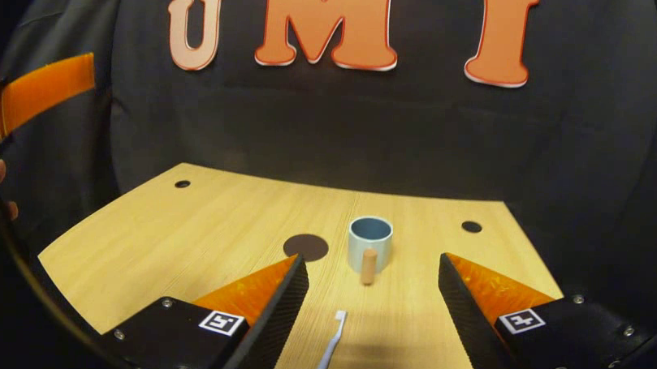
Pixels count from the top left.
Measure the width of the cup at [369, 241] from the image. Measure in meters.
0.070m.
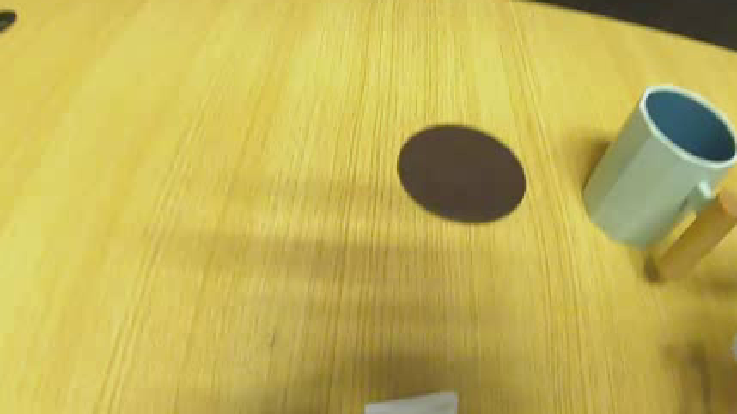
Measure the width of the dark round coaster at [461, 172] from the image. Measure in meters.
0.105m.
